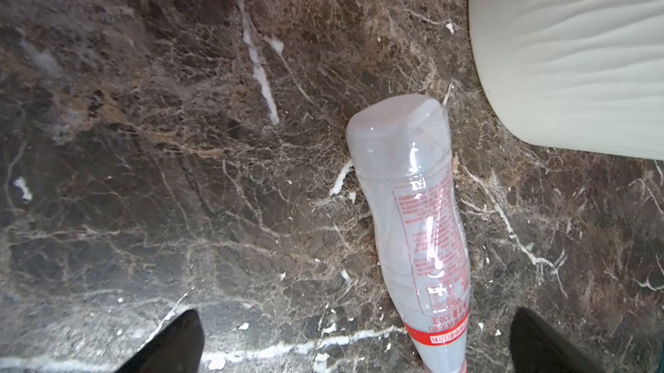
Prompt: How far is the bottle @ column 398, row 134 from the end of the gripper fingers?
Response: 8.4 cm

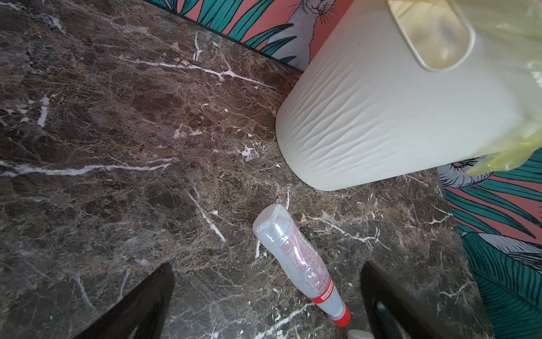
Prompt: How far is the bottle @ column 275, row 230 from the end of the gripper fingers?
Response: 15.8 cm

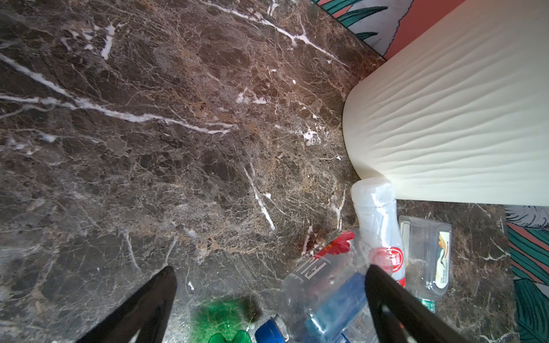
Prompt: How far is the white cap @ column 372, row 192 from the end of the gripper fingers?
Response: 21.8 cm

